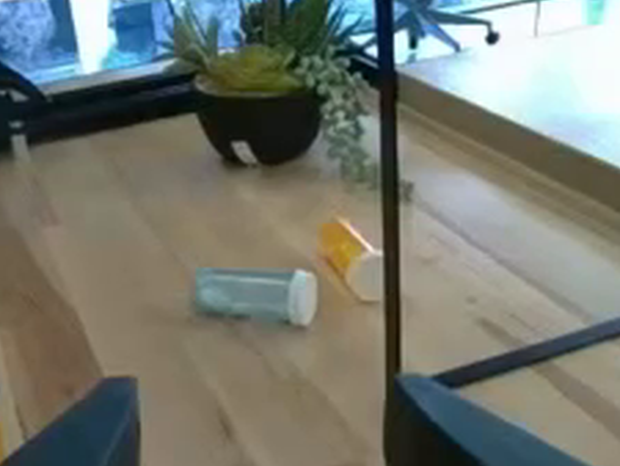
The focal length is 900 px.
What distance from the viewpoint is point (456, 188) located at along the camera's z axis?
599 mm

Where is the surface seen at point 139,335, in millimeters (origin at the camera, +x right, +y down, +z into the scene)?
(-89, 53, 453)

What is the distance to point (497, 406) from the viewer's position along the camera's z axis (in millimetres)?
394

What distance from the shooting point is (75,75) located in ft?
2.704

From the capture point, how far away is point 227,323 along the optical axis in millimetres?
461

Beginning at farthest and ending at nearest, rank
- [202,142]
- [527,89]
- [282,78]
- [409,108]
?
[202,142] > [282,78] > [409,108] > [527,89]

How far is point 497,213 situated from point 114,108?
13.94 inches

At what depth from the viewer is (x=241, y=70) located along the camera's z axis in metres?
0.621

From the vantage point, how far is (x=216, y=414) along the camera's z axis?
15.42 inches

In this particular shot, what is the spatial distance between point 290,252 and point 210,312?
7.8 centimetres

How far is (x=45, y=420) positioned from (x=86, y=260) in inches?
6.29

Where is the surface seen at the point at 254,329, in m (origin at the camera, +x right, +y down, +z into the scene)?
(-0.029, 0.049, 0.455)

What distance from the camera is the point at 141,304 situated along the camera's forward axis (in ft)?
1.582

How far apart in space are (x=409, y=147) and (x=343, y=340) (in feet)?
0.849

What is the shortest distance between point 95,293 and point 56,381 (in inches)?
3.30

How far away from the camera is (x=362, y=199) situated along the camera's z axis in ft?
1.947

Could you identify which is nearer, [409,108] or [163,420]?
[409,108]

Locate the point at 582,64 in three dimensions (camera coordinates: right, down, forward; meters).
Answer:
(0.093, -0.058, 0.327)

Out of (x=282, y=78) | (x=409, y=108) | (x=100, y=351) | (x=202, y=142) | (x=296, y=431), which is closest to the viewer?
(x=409, y=108)

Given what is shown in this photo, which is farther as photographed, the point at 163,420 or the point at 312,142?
the point at 312,142

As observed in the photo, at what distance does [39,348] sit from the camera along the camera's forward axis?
445 mm

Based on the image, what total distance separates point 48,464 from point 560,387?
357 millimetres
